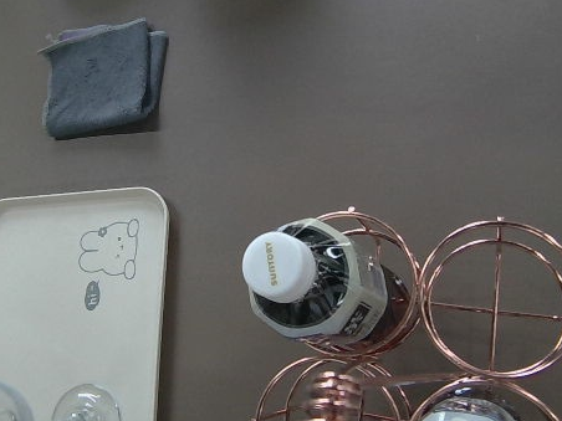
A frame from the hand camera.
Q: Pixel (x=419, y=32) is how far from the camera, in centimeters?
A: 54.4 cm
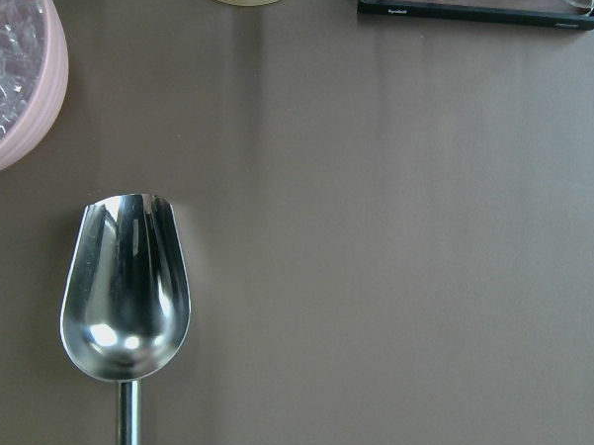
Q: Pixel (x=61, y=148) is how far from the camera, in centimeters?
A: 38.8 cm
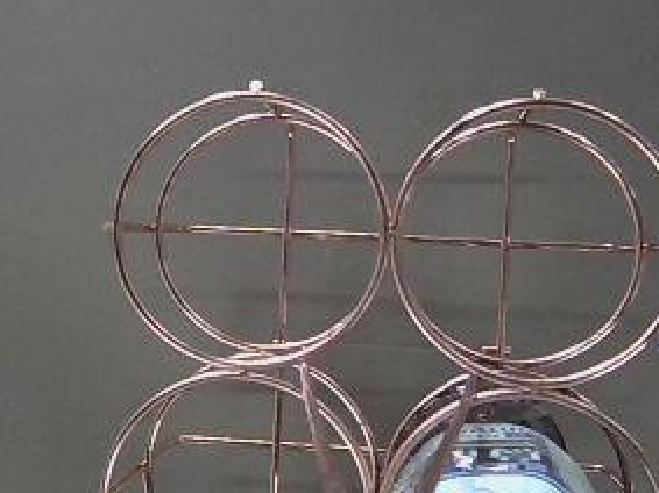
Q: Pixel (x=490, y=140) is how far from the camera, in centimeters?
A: 48.9 cm
